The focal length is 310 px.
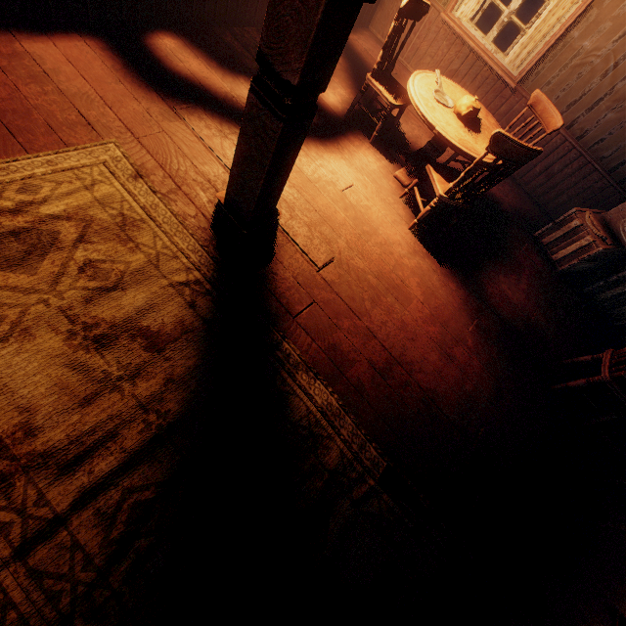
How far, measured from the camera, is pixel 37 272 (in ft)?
6.05

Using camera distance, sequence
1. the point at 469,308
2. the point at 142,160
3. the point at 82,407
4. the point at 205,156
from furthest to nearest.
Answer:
1. the point at 469,308
2. the point at 205,156
3. the point at 142,160
4. the point at 82,407

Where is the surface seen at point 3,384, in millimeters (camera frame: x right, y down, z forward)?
(-1550, 360, 1567)

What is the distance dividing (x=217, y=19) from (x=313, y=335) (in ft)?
12.9

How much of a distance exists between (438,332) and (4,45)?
4.31 meters

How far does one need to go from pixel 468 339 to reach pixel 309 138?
2.76 m

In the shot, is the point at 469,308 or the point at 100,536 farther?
the point at 469,308

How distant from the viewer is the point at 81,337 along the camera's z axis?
1.79 meters

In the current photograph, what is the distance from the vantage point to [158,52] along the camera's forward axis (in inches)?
122

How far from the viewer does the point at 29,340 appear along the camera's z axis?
169cm

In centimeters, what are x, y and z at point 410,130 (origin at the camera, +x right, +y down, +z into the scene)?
(142, -265, 455)

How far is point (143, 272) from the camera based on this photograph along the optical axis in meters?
2.09

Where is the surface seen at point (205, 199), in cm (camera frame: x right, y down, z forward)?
(-88, -94, 259)

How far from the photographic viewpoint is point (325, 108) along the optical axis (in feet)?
12.8

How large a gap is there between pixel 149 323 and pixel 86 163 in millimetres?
1331

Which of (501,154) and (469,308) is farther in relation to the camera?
(469,308)

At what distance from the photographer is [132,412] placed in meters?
1.73

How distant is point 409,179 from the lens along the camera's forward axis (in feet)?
12.7

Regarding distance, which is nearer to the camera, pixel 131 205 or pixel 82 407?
pixel 82 407

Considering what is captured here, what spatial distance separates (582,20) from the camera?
403cm

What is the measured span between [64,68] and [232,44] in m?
1.94

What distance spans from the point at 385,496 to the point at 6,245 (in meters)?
2.82

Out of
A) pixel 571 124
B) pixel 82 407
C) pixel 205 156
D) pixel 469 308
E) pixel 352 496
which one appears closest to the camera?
pixel 82 407
